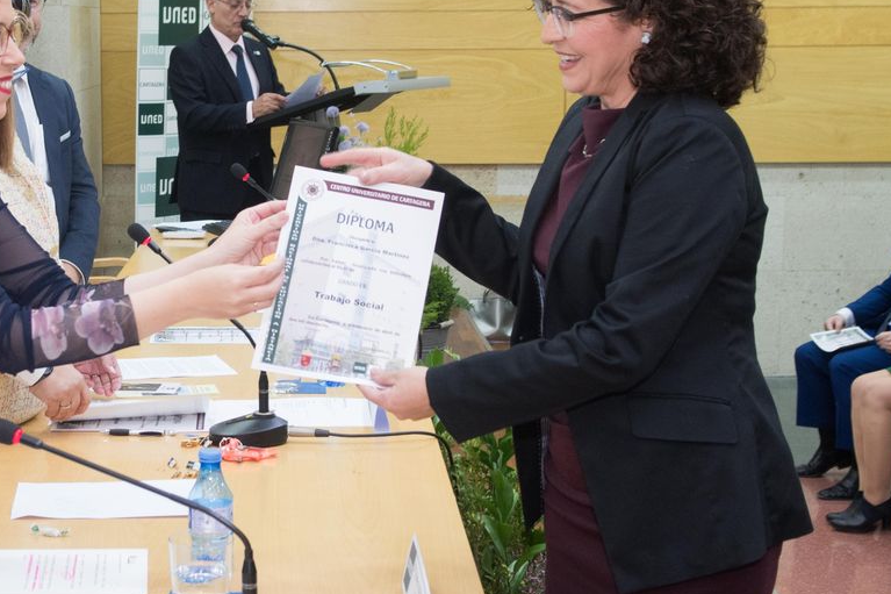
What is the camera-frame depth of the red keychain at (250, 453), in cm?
249.7
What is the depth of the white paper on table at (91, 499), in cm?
224.4
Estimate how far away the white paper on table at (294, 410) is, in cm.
278.9
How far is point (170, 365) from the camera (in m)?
3.152
